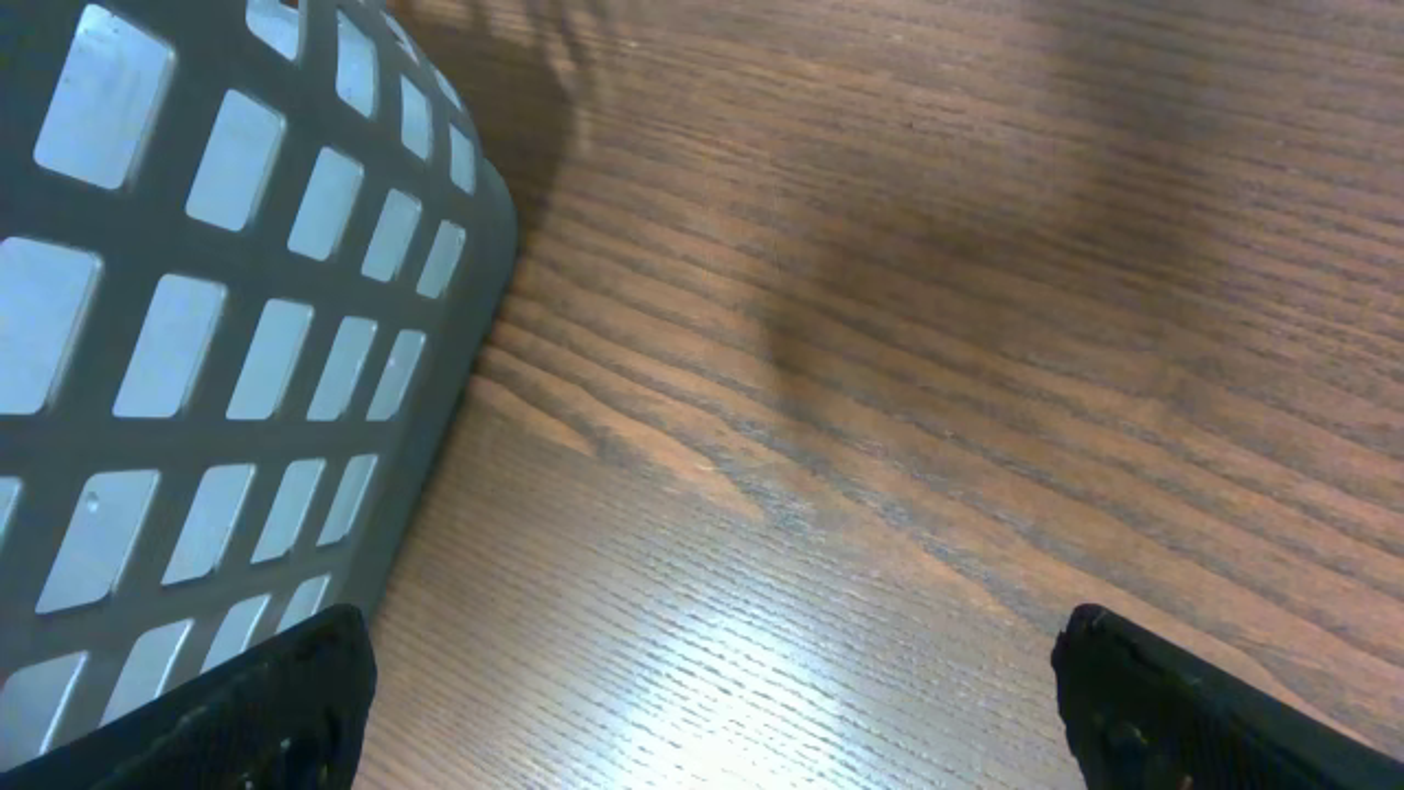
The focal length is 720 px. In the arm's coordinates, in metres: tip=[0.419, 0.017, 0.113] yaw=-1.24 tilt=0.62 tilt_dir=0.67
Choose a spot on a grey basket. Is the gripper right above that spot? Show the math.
Grey basket: pixel (259, 222)
Where the gripper would land: (792, 560)
Offset right in the image ~ -0.080 m
Offset up in the image ~ 0.066 m
Image right, in the arm's axes = (cos(yaw), sin(yaw)) = (cos(-1.24), sin(-1.24)) = (0.325, -0.946)
Image up, in the arm's axes = (-sin(yaw), cos(yaw)) = (0.946, 0.325)
Move = offset right * image right + offset up * image up = -0.080 * (0.325, -0.946) + 0.066 * (0.946, 0.325) = (0.036, 0.097) m
Goal = tip + move = (0.419, 0.017) + (0.036, 0.097) = (0.455, 0.114) m
Distance to move = sqrt(0.036**2 + 0.097**2) = 0.103 m
Lined up (within 0.02 m)? 0.103 >= 0.02, so no
